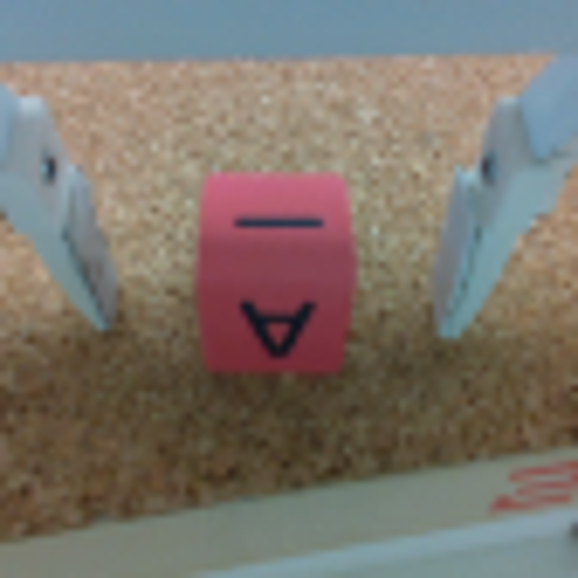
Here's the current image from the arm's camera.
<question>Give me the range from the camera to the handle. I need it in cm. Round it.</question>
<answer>I don't see the handle anywhere in the frame.</answer>
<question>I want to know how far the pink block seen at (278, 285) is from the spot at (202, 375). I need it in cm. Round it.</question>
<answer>The distance of the pink block seen at (278, 285) from the spot at (202, 375) is about 4 cm.</answer>
